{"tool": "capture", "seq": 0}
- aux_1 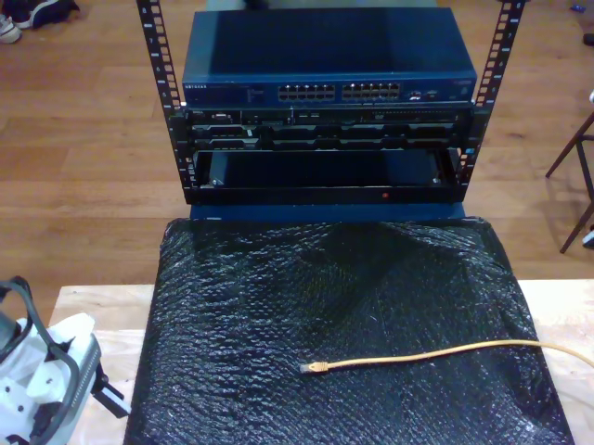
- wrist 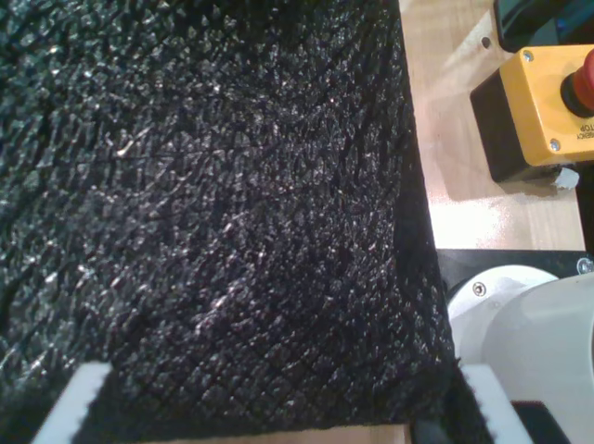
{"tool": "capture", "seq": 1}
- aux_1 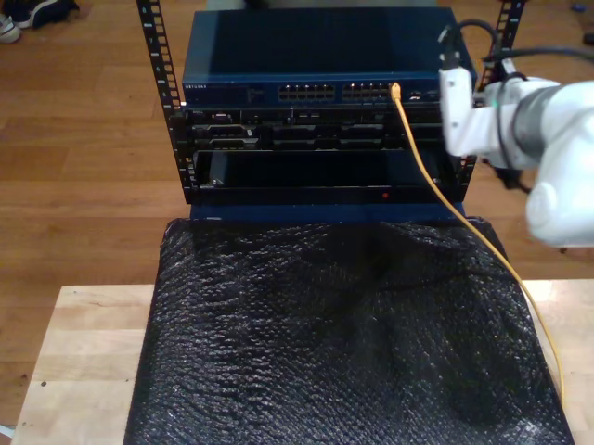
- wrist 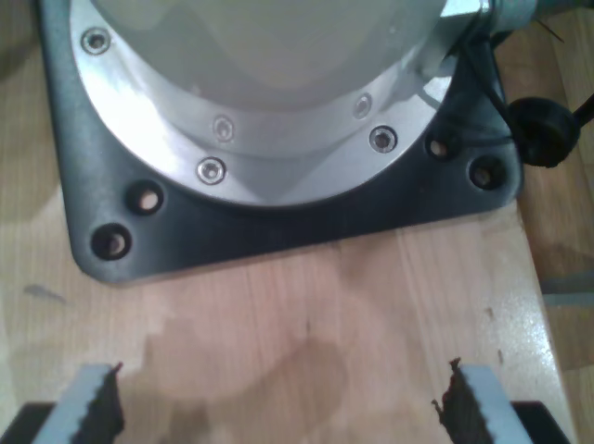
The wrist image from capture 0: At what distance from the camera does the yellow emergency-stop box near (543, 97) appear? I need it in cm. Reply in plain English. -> 33.1 cm, roughly.
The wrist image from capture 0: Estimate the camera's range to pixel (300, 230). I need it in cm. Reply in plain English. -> It's about 23.6 cm away.
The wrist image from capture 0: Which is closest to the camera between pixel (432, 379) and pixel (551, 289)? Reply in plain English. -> That would be pixel (432, 379).
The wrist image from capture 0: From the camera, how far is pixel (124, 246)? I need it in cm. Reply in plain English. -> I'd estimate 21.5 cm.
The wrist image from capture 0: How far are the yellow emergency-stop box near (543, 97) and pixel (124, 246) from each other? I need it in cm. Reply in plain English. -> approx 25.2 cm
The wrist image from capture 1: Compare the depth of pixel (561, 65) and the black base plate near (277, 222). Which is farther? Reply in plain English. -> Pixel (561, 65) sits farther back.
